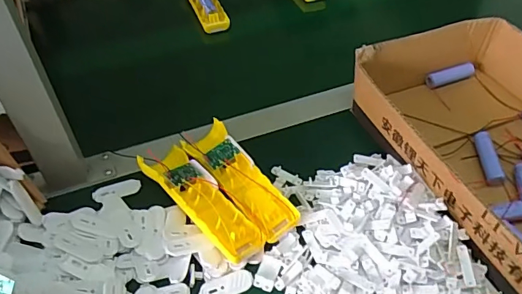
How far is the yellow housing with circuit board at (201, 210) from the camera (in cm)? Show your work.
Edges: (140, 155), (242, 261)
Physical size ≈ 14.7 cm
Size in the image = √((242 − 140)² + (261 − 155)²) = 147 px
Focal length ≈ 450 px
Depth = focal length × physical size ÷ size in the image = 450 × 14.7 ÷ 147 = 45.0 cm
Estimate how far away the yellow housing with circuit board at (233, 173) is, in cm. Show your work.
Edges: (204, 136), (286, 232)
Physical size ≈ 13.2 cm
Size in the image = √((286 − 204)² + (232 − 136)²) = 126 px
Depth = focal length × physical size ÷ size in the image = 450 × 13.2 ÷ 126 = 47.1 cm
